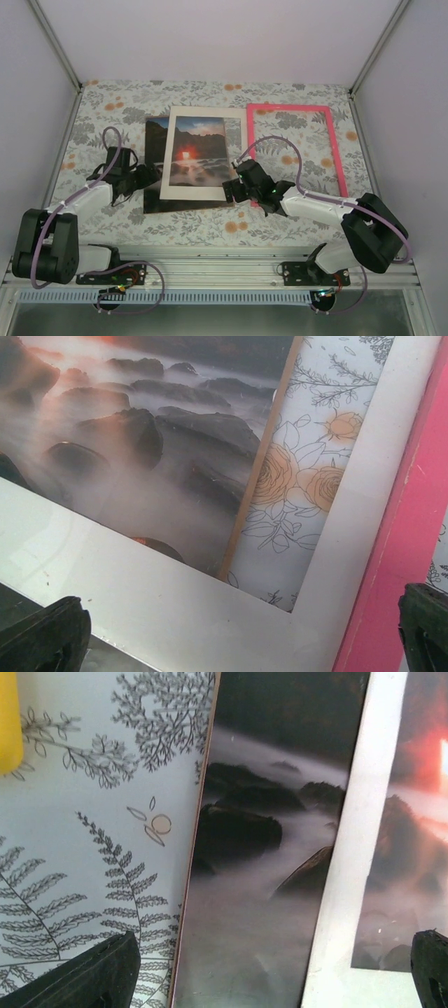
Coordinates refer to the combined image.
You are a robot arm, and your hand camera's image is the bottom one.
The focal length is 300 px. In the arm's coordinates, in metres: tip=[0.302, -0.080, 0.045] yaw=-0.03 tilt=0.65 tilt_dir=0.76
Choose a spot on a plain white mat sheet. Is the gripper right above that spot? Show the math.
Plain white mat sheet: at (344, 847)
Going straight down, the gripper lands at: (236, 923)
Gap right in the picture ≈ 0.056 m
Gap up in the picture ≈ 0.031 m
Picture right, in the arm's axes = (cos(yaw), sin(yaw)) = (cos(-0.03), sin(-0.03)) = (1.000, -0.030)
Picture up, in the arm's axes = (-sin(yaw), cos(yaw)) = (0.030, 1.000)
Move = gap right × picture right + gap up × picture up = 0.056 × (1.000, -0.030) + 0.031 × (0.030, 1.000) = (0.057, 0.029) m
Goal = tip + move = (0.302, -0.080) + (0.057, 0.029) = (0.359, -0.051) m
Length of the move = √(0.057² + 0.029²) = 0.064 m
Lined up (within 0.02 m)? 0.064 ≥ 0.02, so no
